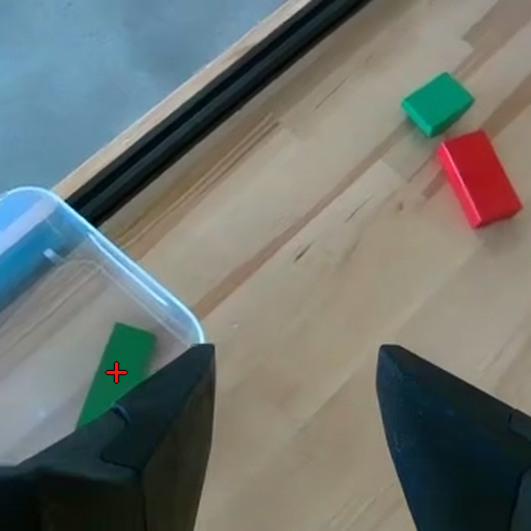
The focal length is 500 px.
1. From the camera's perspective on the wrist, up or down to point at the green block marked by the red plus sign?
down
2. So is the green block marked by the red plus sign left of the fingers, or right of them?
left
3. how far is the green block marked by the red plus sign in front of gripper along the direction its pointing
16.2 centimeters
